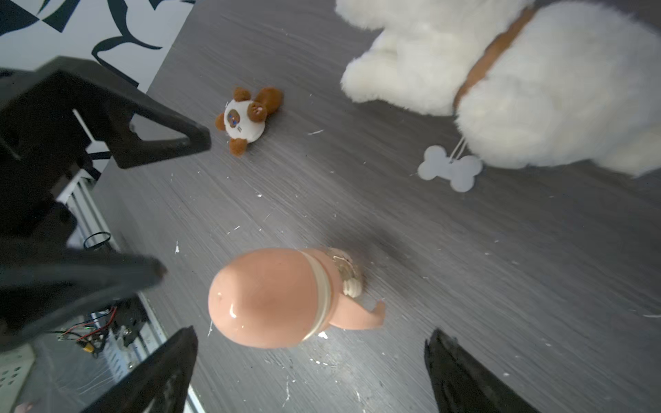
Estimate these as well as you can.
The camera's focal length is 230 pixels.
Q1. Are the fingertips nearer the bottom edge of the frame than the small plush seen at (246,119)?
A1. Yes.

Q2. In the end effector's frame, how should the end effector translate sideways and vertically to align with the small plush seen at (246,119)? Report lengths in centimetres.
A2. You'd move 10.5 cm left and 4.5 cm up.

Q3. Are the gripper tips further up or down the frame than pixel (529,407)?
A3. The gripper tips are further up in the frame.

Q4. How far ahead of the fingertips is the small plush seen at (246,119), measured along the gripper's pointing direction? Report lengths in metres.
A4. About 0.285 m along the axis.

